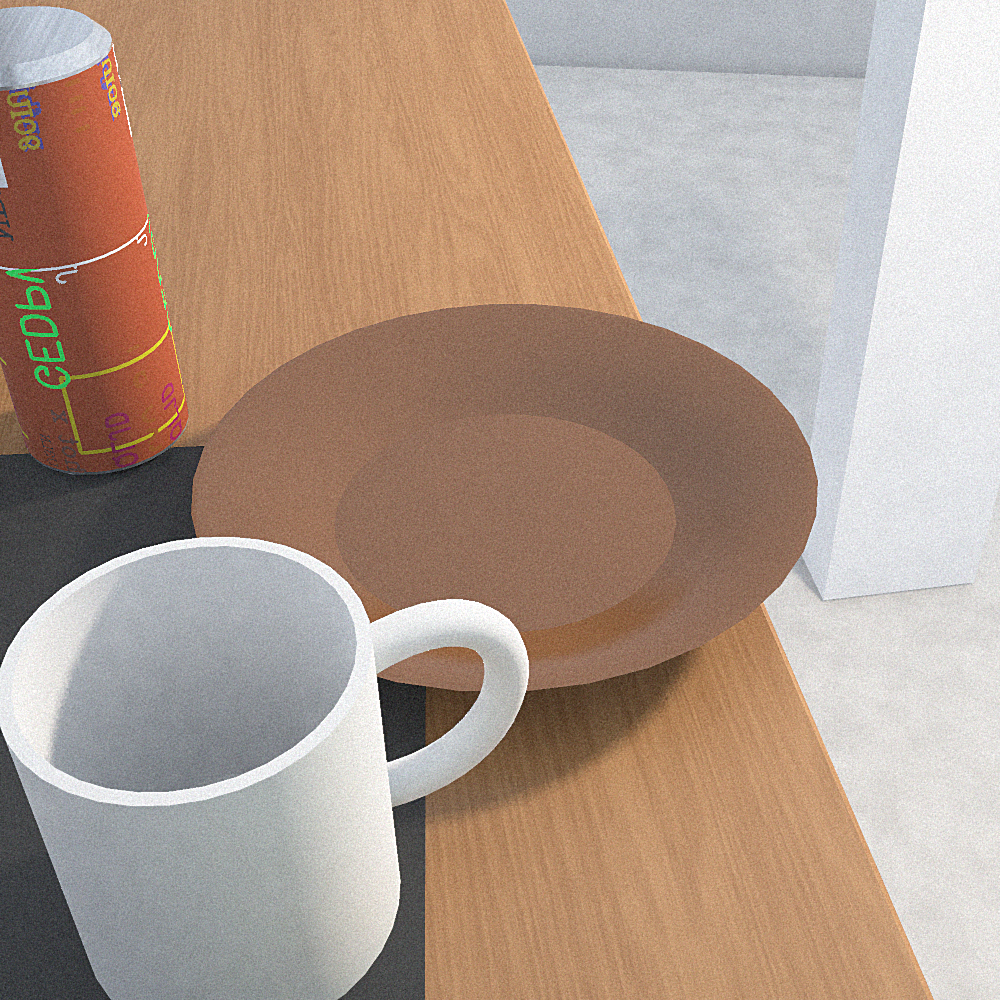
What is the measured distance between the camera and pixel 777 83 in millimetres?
2952

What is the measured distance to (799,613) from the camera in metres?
1.672

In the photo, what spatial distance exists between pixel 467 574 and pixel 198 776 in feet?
0.321

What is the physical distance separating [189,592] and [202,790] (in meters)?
0.067

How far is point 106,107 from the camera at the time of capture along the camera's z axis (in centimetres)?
37.1

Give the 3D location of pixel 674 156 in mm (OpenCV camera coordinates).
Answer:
(344, -677, 2682)

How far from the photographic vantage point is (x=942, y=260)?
54.96 inches

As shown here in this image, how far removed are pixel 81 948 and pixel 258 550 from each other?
0.099 metres

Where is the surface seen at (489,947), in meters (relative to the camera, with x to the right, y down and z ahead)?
(-0.002, 0.099, 0.300)

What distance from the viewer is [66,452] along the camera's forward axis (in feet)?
1.391

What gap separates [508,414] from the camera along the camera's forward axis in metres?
0.449

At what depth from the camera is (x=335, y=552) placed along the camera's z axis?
396mm

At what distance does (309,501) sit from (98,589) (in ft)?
0.430

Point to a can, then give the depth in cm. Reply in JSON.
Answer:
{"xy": [78, 256], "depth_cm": 38.4}

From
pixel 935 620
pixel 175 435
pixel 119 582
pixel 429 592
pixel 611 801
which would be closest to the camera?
pixel 119 582

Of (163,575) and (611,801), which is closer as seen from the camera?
(163,575)

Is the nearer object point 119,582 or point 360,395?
point 119,582

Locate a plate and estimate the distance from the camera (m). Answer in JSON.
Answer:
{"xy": [523, 482], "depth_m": 0.420}

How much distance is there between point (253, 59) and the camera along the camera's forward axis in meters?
0.710
